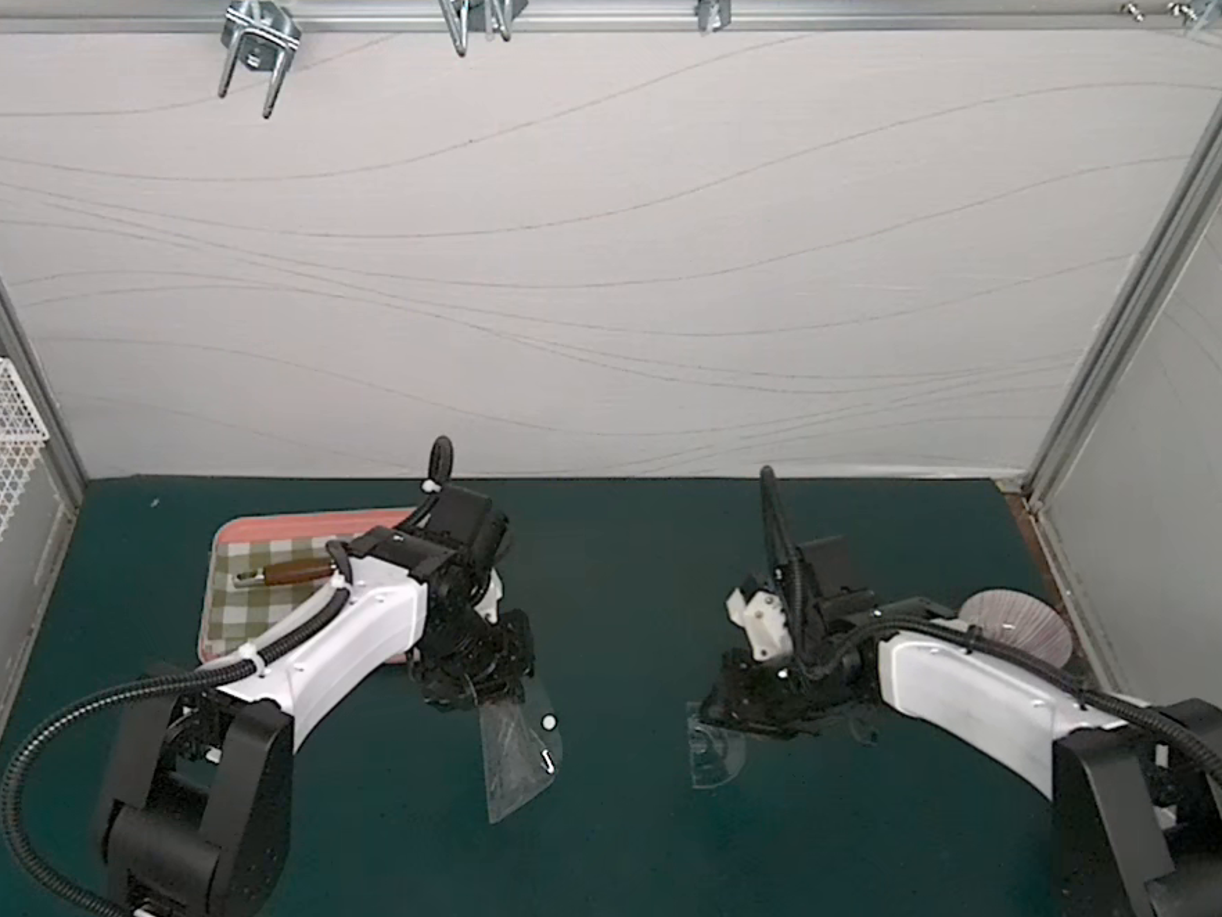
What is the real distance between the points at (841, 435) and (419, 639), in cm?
73.3
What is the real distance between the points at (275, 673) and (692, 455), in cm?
77.6
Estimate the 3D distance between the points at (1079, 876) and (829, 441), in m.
0.77
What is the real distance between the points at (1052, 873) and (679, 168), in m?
0.70
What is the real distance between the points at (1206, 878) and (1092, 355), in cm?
78.8
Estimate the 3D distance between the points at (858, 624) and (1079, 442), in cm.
65.6
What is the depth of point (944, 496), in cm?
125.9
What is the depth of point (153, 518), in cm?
120.2
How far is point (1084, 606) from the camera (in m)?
1.19
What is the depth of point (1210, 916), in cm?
50.4
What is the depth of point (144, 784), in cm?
54.6
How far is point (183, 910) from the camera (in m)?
0.54
